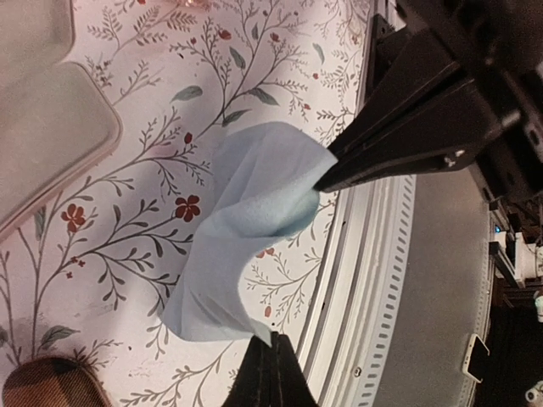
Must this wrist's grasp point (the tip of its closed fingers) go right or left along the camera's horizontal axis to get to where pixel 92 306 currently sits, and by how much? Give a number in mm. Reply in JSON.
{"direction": "left", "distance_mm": 103}

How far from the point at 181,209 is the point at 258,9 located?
21.3 cm

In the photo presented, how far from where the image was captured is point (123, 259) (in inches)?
6.12

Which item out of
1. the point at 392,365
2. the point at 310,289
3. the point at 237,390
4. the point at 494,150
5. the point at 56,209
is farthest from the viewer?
the point at 392,365

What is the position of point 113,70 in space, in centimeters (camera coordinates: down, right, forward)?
(-8.9, -10.7, 16.6)

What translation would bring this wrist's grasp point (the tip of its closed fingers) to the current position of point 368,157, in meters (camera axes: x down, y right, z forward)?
(-0.068, 0.039, 0.014)

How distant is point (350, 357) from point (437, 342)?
0.204m

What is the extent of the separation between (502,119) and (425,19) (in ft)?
0.155

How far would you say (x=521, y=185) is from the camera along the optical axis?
88 mm

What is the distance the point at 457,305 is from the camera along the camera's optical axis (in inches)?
15.17

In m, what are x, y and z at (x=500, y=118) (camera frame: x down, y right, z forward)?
(-0.026, 0.075, 0.071)

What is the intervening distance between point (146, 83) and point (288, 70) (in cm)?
13.5

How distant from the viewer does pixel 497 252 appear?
1.649ft

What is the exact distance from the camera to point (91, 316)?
0.453 feet

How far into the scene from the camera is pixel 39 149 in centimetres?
13.3

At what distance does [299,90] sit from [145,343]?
242 millimetres

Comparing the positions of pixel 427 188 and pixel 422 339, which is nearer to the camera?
pixel 422 339

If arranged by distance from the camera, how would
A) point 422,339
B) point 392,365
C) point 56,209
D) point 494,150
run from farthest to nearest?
point 422,339, point 392,365, point 56,209, point 494,150

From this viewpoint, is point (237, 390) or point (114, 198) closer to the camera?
point (237, 390)

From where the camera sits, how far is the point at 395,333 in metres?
0.279

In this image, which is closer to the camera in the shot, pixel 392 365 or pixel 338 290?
pixel 338 290

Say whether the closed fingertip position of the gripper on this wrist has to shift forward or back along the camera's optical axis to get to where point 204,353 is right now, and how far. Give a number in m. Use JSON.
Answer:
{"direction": "forward", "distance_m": 0.078}

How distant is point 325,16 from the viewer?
12.14 inches

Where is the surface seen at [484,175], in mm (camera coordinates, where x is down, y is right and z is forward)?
(-12, 103, 111)

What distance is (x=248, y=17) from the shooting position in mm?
240

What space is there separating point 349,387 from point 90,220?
0.261 metres

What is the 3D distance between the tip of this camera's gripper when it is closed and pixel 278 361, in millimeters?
22
